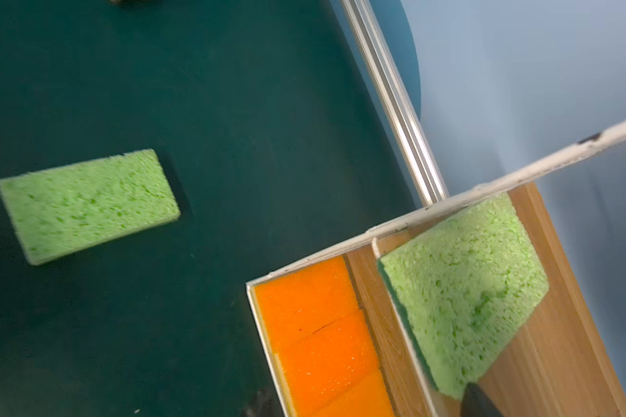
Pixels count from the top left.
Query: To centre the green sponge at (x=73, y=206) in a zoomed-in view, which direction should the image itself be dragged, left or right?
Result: Right.
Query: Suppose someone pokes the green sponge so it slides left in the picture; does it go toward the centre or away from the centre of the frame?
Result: Away from the centre.
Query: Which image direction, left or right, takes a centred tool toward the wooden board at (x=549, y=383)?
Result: Right.
